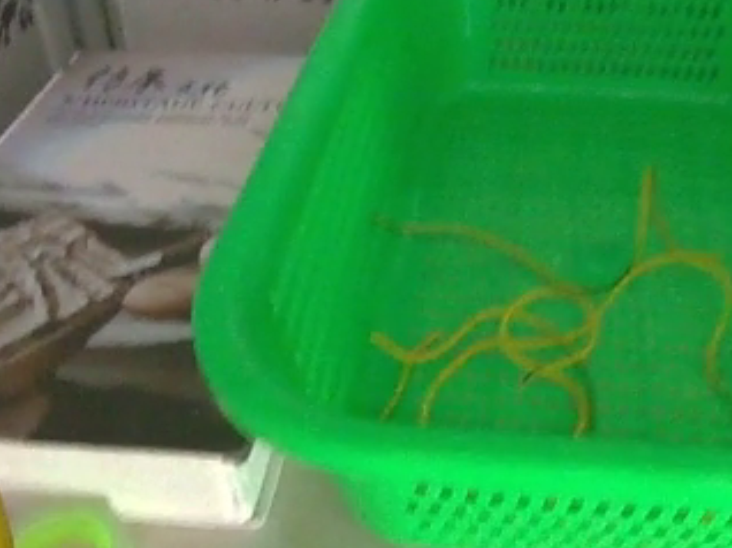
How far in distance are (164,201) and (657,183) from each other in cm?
24.1

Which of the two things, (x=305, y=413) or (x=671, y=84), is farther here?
(x=671, y=84)

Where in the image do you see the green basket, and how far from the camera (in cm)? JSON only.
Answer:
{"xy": [286, 256], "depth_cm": 31.0}

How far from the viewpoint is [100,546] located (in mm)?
312

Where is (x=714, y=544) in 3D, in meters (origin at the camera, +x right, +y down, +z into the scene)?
(0.103, 0.080, 0.266)

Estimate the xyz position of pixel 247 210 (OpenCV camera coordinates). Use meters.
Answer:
(-0.038, -0.021, 0.301)

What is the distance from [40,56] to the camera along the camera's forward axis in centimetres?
58.6

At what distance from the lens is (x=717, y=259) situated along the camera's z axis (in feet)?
1.321

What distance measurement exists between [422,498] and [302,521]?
0.233 ft

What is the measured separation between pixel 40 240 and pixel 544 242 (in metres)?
0.220

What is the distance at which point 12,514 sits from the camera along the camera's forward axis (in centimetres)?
32.3

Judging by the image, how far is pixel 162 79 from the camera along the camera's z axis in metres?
0.492

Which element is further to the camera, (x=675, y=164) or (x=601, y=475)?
(x=675, y=164)

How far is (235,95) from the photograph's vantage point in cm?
47.4

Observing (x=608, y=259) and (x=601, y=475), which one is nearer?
(x=601, y=475)

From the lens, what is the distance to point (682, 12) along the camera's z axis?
1.597 feet

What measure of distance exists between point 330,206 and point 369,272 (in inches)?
1.71

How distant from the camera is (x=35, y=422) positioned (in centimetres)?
31.6
